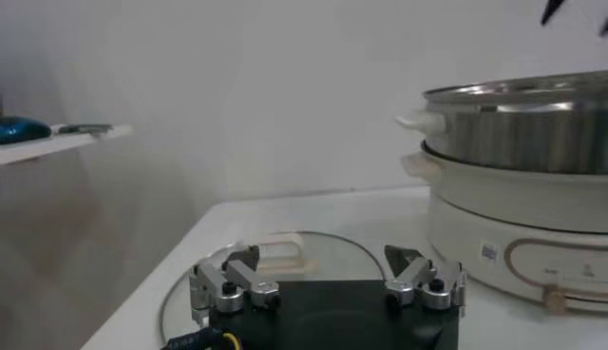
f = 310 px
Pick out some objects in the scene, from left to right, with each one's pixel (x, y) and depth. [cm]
blue computer mouse: [13, 129], 45.0 cm
white wall shelf: [33, 148], 42.5 cm
white electric cooker: [516, 171], 29.0 cm
stainless steel steamer pot: [555, 124], 26.5 cm

